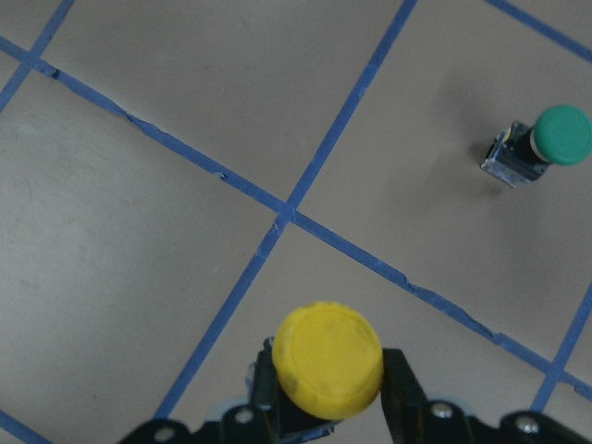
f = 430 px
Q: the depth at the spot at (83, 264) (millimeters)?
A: Around 320 mm.
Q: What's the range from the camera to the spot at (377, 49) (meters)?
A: Around 0.341 m.
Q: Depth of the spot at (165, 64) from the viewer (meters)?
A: Around 0.337 m.
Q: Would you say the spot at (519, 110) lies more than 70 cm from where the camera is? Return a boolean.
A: False
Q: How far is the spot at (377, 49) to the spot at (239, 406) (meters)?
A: Around 0.303 m.
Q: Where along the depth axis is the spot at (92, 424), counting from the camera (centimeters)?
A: Around 30.8 cm.
